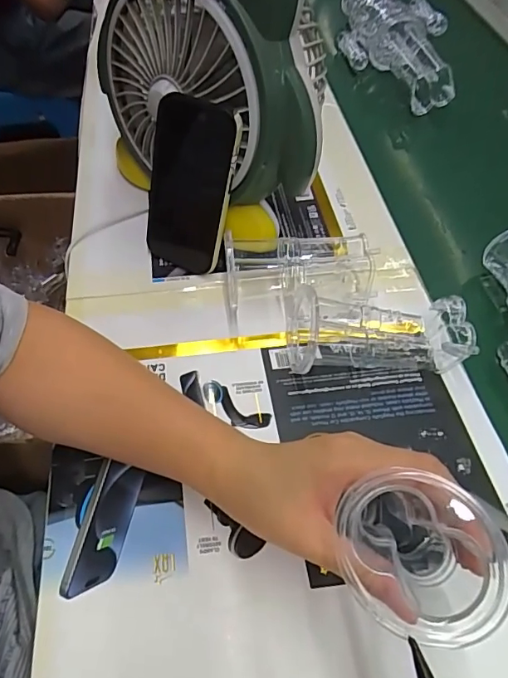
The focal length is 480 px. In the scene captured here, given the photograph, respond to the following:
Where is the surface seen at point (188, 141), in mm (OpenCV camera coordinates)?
(-64, -188, 440)

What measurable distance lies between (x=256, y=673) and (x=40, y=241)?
2.279 ft

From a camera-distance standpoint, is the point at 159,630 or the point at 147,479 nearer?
the point at 159,630

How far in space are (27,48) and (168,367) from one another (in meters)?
1.040

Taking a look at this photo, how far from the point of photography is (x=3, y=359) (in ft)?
1.056

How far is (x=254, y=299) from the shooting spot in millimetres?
428

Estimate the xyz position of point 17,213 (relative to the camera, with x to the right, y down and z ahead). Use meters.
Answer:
(-0.381, -0.203, 0.725)

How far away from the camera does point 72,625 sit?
0.976 feet

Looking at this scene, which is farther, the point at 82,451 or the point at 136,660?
the point at 82,451

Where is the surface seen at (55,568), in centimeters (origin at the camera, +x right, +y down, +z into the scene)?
(-13.3, 15.2, 31.3)

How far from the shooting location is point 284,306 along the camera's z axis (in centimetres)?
42.3

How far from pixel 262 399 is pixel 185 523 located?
0.112m

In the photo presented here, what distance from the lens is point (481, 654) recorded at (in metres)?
0.326

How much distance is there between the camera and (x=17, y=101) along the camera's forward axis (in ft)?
3.738

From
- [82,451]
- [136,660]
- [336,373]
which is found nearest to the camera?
[136,660]

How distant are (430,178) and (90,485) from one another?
87.4 centimetres

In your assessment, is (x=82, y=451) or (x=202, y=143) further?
(x=202, y=143)

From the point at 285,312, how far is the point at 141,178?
0.771 ft

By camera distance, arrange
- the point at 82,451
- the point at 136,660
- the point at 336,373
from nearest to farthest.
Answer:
the point at 136,660 → the point at 82,451 → the point at 336,373

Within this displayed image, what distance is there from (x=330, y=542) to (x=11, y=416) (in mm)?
235

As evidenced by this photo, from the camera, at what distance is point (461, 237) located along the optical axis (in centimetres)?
105.5

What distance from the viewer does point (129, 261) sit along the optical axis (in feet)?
1.502

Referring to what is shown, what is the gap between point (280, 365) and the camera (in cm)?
41.0
